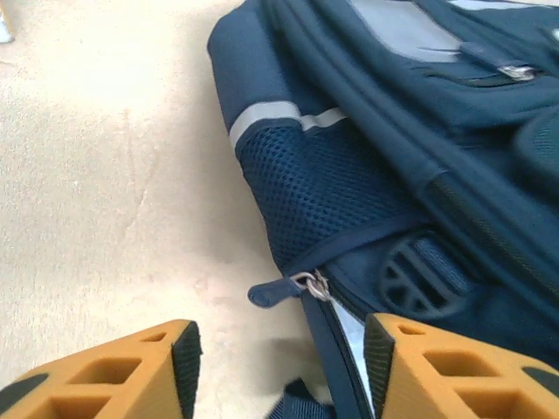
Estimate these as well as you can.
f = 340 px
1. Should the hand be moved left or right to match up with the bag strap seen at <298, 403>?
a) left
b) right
b) right
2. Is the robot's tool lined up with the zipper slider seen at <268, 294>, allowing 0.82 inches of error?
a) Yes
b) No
b) No
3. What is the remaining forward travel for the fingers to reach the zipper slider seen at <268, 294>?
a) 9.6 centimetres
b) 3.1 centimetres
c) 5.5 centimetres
c) 5.5 centimetres
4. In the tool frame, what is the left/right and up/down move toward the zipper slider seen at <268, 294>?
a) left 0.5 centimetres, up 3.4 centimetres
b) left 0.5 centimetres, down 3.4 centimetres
b) left 0.5 centimetres, down 3.4 centimetres
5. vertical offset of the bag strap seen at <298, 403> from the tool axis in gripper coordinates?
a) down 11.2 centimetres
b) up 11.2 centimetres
a) down 11.2 centimetres
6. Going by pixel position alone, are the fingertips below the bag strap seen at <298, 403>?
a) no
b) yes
a) no
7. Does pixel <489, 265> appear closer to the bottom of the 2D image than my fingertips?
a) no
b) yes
a) no
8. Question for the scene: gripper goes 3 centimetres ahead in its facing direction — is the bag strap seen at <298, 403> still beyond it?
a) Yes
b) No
a) Yes
